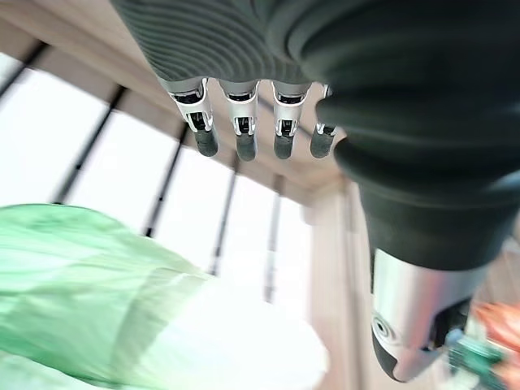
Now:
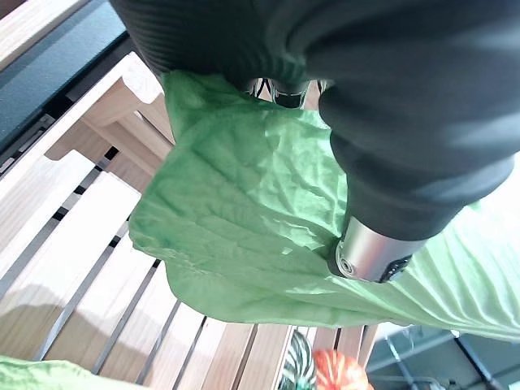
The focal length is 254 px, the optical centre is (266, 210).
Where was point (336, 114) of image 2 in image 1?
on the gripper
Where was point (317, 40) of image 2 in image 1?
on the gripper
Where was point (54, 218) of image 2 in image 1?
out of view
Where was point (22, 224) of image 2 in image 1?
out of view
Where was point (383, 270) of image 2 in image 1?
on the gripper
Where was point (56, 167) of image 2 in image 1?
out of view
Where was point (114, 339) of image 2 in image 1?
hidden
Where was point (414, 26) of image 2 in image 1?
on the gripper
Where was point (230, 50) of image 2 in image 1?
moved
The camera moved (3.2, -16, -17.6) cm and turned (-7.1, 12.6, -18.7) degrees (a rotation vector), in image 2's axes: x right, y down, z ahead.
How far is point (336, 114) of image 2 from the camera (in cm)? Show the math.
In image 1: it moves with the camera, so can't triangulate
Depth ≈ 5.7 cm
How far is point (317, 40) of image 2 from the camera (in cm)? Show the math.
In image 1: it moves with the camera, so can't triangulate
Depth ≈ 4.7 cm
